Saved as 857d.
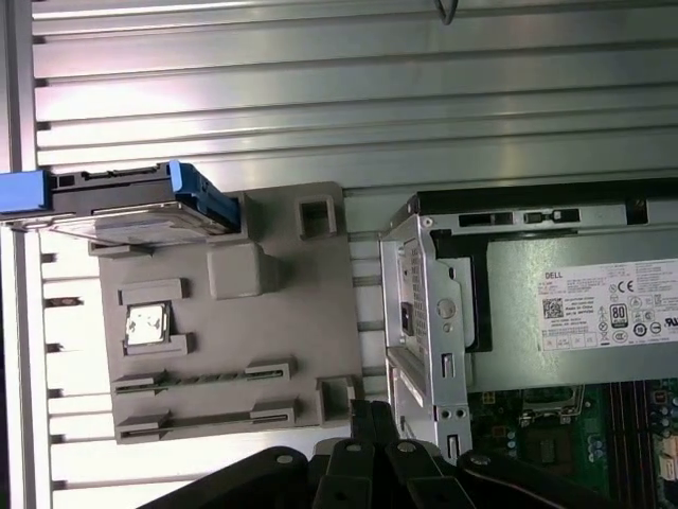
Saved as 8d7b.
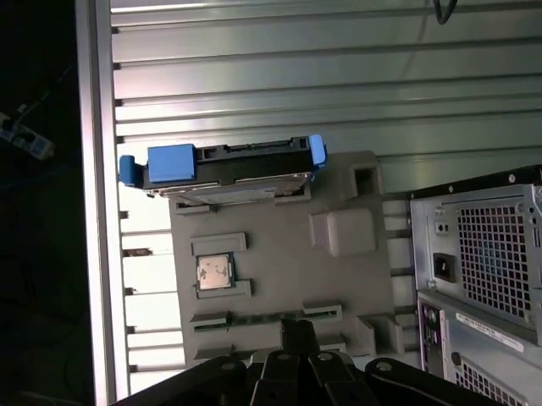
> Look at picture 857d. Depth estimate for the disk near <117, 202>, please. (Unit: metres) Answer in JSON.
{"estimate_m": 0.218}
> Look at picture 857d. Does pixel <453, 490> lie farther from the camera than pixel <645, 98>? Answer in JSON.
{"estimate": false}
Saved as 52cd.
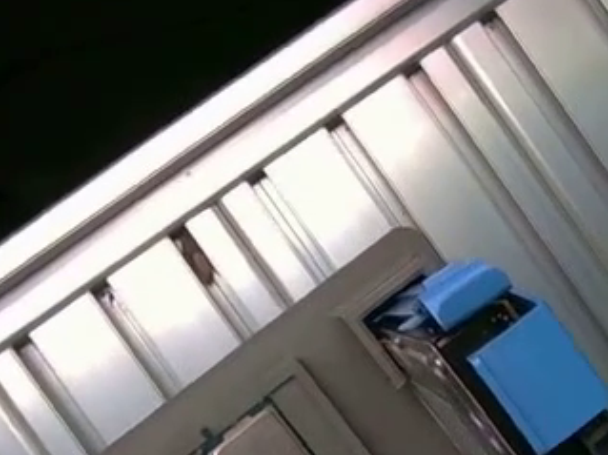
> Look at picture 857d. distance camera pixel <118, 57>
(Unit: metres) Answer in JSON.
{"estimate_m": 0.378}
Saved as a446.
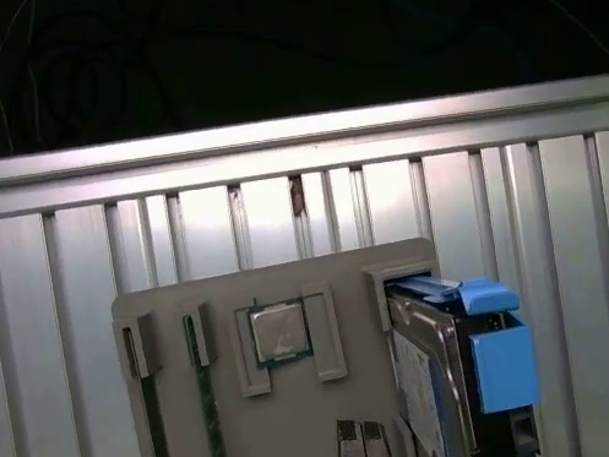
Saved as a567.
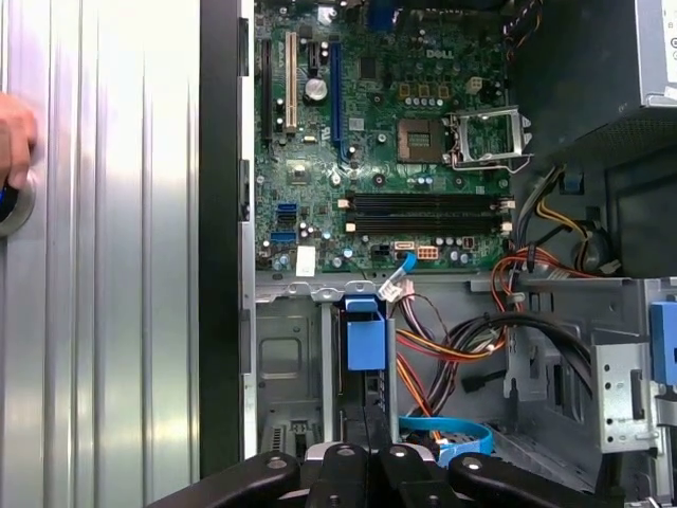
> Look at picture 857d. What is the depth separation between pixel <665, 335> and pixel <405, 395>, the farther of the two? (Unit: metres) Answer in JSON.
{"estimate_m": 0.065}
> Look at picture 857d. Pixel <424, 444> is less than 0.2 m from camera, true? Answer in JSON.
{"estimate": true}
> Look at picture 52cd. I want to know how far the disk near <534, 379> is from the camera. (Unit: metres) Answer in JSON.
{"estimate_m": 0.153}
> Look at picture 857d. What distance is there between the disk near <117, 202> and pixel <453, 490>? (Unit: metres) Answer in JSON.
{"estimate_m": 0.207}
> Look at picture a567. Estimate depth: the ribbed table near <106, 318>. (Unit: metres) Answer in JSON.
{"estimate_m": 0.360}
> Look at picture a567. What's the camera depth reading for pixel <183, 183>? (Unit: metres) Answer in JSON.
{"estimate_m": 0.374}
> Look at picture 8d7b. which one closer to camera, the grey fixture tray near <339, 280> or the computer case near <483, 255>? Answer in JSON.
{"estimate": "computer case"}
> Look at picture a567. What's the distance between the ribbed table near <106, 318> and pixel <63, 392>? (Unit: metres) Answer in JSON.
{"estimate_m": 0.071}
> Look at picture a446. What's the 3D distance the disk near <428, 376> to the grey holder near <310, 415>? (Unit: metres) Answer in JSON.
{"estimate_m": 0.126}
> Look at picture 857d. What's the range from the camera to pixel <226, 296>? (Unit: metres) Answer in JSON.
{"estimate_m": 0.226}
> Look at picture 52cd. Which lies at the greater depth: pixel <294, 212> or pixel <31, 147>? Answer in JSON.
{"estimate": "pixel <31, 147>"}
